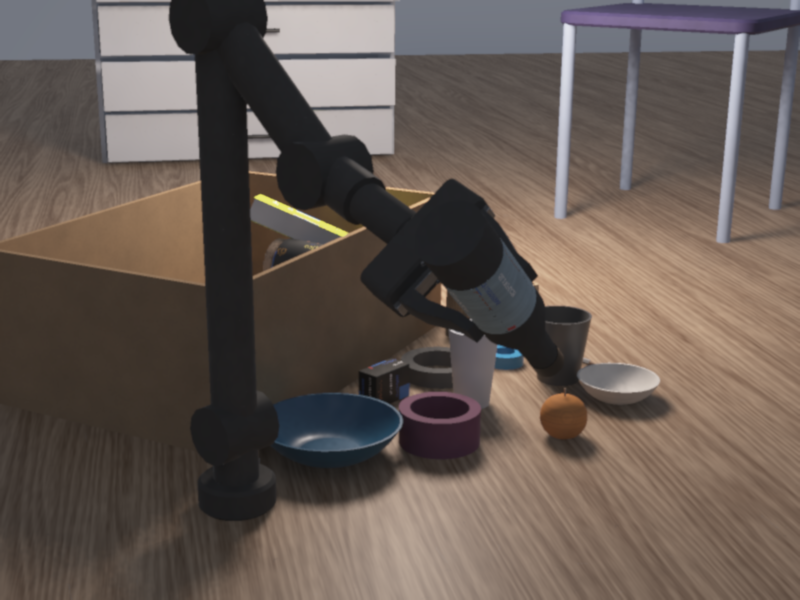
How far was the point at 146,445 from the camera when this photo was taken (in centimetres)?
148.4

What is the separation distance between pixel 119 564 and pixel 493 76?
4.31 metres

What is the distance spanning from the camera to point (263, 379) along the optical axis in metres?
1.48

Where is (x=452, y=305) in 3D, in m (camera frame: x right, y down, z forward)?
(0.083, 0.009, 1.865)

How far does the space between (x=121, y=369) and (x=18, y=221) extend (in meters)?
1.25

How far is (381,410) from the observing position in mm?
1506

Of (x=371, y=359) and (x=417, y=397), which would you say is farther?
(x=371, y=359)

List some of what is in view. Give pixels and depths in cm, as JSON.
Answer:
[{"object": "bottle", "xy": [487, 282], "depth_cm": 92.9}]

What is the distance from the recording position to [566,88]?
8.476ft

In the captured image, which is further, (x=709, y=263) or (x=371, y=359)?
(x=709, y=263)

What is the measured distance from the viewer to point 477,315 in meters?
0.97

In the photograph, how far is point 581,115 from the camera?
4.17 m

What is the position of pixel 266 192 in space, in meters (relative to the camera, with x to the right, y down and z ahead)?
(-0.232, -0.186, 2.034)

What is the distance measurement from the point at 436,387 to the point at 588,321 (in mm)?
236

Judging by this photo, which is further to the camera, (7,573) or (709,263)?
(709,263)

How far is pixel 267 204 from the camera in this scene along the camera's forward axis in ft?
5.79

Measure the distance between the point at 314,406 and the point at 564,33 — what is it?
4.392 ft

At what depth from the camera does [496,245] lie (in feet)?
3.02
